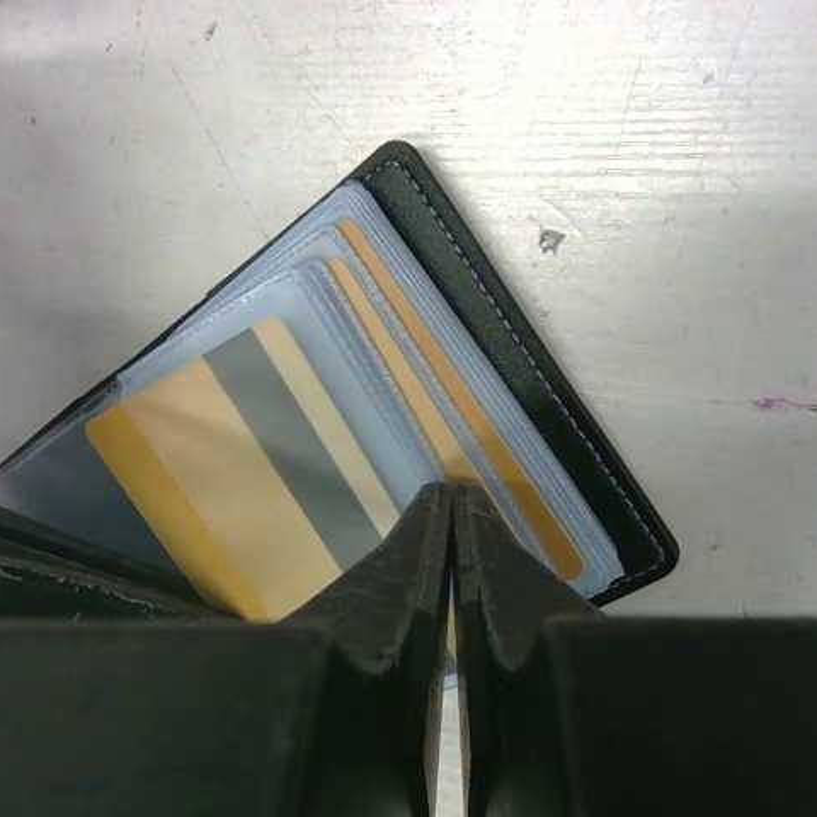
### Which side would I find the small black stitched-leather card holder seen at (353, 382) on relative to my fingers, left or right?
left

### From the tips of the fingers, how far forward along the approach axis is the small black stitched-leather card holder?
about 1.9 centimeters

